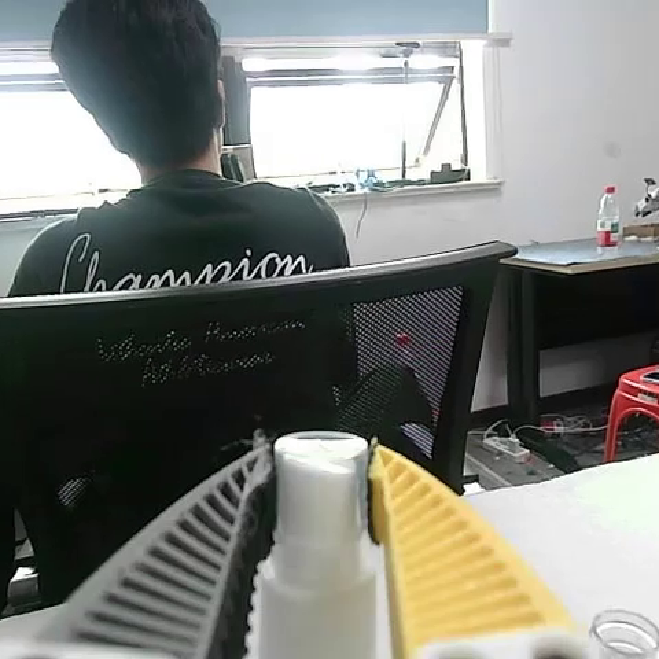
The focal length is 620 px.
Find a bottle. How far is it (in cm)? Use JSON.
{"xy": [610, 216], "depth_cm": 176.7}
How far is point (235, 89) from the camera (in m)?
1.77
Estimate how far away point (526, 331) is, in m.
1.97
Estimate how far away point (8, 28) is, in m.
1.59
